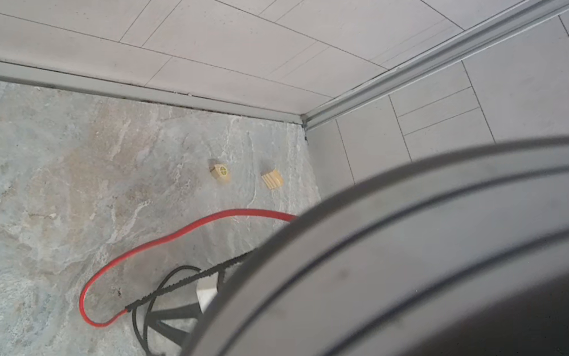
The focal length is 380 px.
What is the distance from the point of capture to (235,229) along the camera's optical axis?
671 mm

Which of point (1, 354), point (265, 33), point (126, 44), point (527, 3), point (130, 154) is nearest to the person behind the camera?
point (1, 354)

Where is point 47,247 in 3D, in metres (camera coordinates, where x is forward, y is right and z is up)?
(0.408, -0.284, -0.082)

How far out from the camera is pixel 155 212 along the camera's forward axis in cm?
54.8

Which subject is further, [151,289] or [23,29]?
[151,289]

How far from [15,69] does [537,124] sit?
0.812 metres

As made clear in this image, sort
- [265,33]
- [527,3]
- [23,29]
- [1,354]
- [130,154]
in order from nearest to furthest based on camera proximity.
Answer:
[1,354], [23,29], [130,154], [265,33], [527,3]

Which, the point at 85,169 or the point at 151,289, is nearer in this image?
the point at 85,169

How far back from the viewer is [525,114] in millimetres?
771

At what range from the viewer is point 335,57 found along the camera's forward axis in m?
0.745

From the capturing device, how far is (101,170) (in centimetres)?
49.1

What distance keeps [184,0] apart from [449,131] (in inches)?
22.37

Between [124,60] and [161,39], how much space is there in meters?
0.069

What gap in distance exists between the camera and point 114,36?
0.477m

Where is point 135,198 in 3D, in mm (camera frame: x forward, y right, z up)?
(525, -217, -31)

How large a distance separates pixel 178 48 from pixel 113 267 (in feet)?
1.036

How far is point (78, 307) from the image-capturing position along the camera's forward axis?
0.423m

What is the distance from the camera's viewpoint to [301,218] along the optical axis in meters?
0.076

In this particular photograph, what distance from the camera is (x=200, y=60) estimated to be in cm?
60.9

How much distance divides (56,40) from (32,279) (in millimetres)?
289

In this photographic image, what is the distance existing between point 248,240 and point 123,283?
10.14 inches

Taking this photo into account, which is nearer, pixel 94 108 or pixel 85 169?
pixel 85 169

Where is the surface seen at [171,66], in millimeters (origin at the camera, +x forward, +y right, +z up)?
(594, -186, 169)
